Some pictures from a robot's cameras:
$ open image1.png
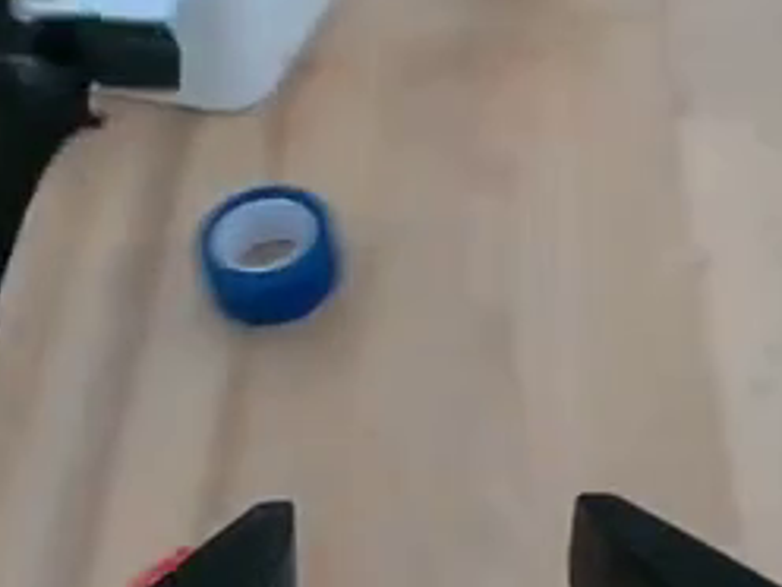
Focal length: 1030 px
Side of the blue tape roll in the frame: left.
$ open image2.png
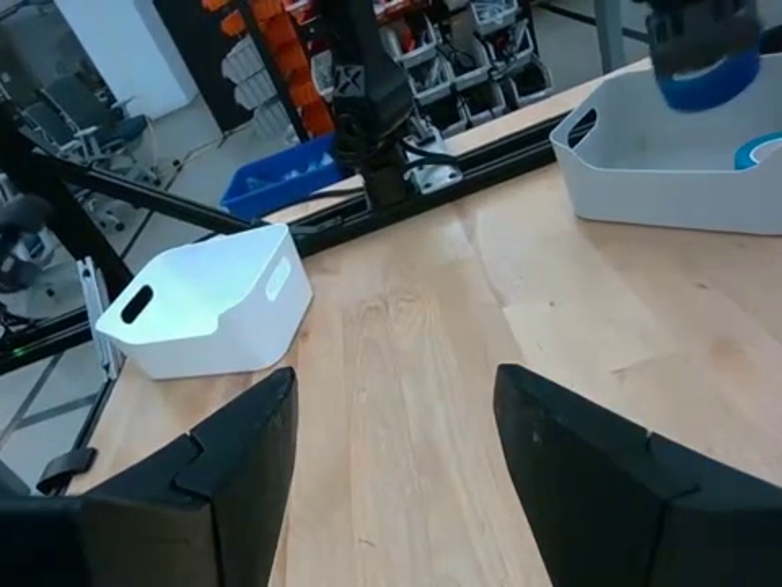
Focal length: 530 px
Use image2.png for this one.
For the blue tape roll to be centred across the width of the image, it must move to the left.
